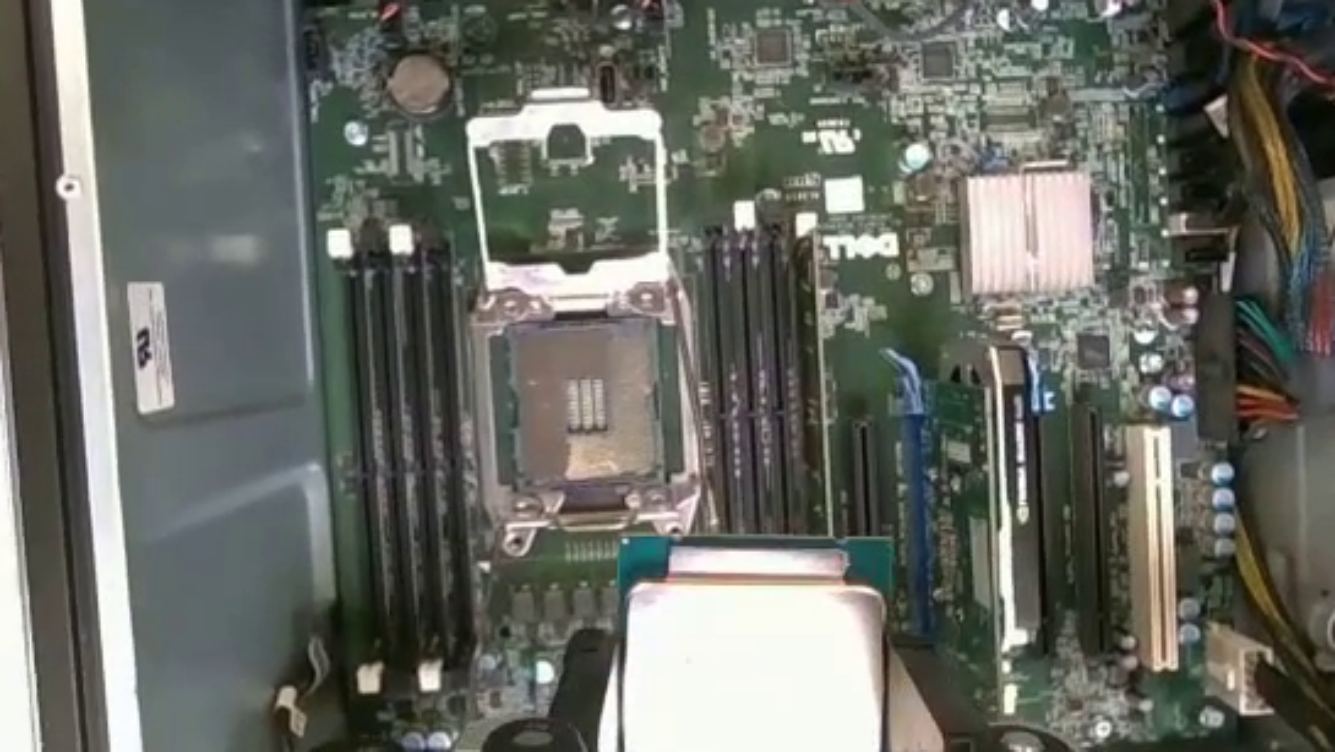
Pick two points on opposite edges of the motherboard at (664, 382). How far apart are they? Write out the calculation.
Physical size: about 31.0 cm
Edges: (327, 400), (1193, 354)
Size in the image = sqrt((1193 - 327)^2 + (400 - 354)^2) = 867 px
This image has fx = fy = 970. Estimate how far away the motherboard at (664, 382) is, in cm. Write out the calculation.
Distance = focal length * physical size / size in the image = 970 * 31.0 / 867 = 34.7 cm
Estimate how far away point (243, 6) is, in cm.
28.9
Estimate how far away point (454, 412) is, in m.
0.337
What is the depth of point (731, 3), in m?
0.341
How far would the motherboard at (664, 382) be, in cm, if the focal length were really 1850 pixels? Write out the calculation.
Distance = focal length * physical size / size in the image = 1850 * 31.0 / 867 = 66.1 cm
